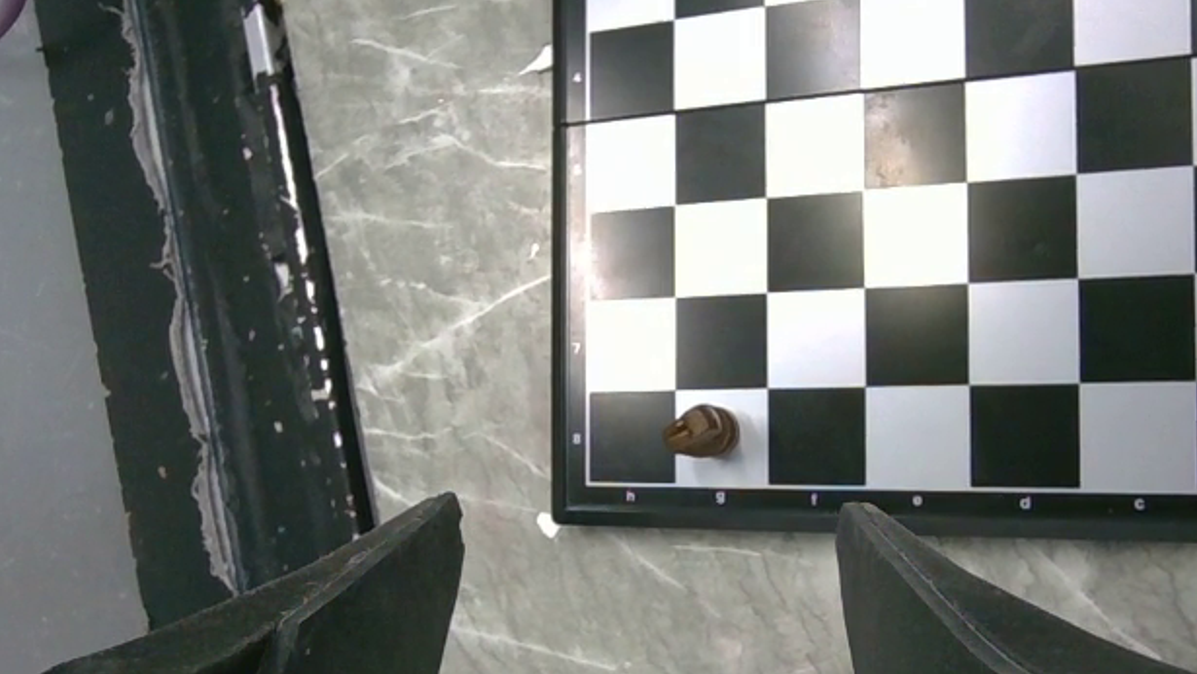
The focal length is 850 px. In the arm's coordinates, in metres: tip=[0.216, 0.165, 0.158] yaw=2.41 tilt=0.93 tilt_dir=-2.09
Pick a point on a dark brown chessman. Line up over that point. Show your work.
Dark brown chessman: pixel (705, 435)
Where the gripper would land: (775, 486)
Offset right in the picture ≈ -0.015 m
Offset up in the picture ≈ 0.017 m
Picture right, in the arm's axes = (cos(yaw), sin(yaw)) = (cos(2.41), sin(2.41)) = (-0.744, 0.668)
Picture up, in the arm's axes = (-sin(yaw), cos(yaw)) = (-0.668, -0.744)
Move = offset right × picture right + offset up × picture up = -0.015 × (-0.744, 0.668) + 0.017 × (-0.668, -0.744) = (0.000, -0.023) m
Target = tip + move = (0.216, 0.165) + (0.000, -0.023) = (0.216, 0.142) m
Distance to move = √(0.000² + (-0.023)²) = 0.023 m
Lined up already (within 0.02 m)? 0.023 ≥ 0.02, so no
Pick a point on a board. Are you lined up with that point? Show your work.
Board: pixel (1020, 215)
Where the gripper would land: (775, 486)
Offset right in the picture ≈ 0.077 m
Offset up in the picture ≈ 0.084 m
Picture right, in the arm's axes = (cos(yaw), sin(yaw)) = (cos(2.41), sin(2.41)) = (-0.744, 0.668)
Picture up, in the arm's axes = (-sin(yaw), cos(yaw)) = (-0.668, -0.744)
Move = offset right × picture right + offset up × picture up = 0.077 × (-0.744, 0.668) + 0.084 × (-0.668, -0.744) = (-0.113, -0.011) m
Target = tip + move = (0.216, 0.165) + (-0.113, -0.011) = (0.103, 0.154) m
Distance to move = √((-0.113)² + (-0.011)²) = 0.114 m
Lined up (within 0.02 m)? 0.114 ≥ 0.02, so no
